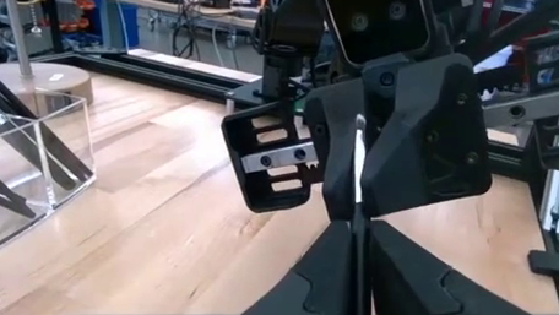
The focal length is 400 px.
Pixel (191, 185) is farther from the camera than pixel (20, 249) by 9.5 centimetres.
Along the camera's viewing axis, pixel (53, 284) is 27.1 centimetres out.
The estimated depth of pixel (156, 61) from the camera is 71.8 centimetres.
Seen from the camera, of pixel (189, 212) and pixel (345, 296) the further one is pixel (189, 212).
The camera sees pixel (121, 22) at a depth of 275.9 centimetres.
The 3D distance between pixel (191, 185) and pixel (121, 22) comes to 270.2 centimetres.
